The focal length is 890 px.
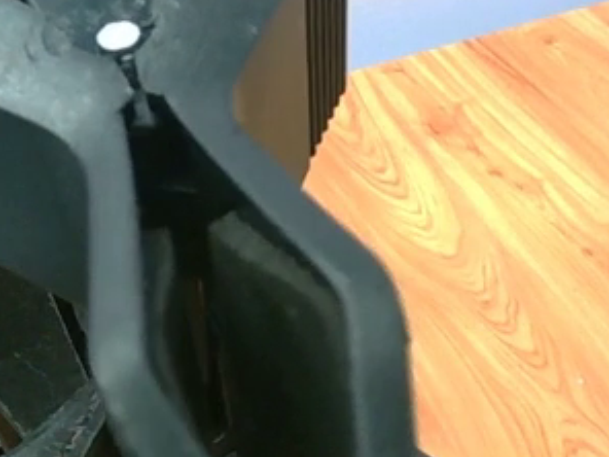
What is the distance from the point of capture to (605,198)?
579 millimetres

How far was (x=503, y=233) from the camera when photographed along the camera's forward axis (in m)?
0.565

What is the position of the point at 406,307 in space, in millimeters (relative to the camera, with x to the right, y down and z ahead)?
(59, 47, 524)

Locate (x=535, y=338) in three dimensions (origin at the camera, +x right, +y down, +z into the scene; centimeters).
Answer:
(12.6, 6.1, 49.4)

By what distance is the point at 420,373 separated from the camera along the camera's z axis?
484mm

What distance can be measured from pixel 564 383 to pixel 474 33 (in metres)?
0.422

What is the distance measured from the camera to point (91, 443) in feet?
0.350

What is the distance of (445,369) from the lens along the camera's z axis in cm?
48.5

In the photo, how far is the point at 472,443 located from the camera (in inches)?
17.48

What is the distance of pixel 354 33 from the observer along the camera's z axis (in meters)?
0.772

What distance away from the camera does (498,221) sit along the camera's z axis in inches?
22.61

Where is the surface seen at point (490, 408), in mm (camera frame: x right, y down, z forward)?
(95, 94, 460)

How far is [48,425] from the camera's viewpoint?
113 millimetres
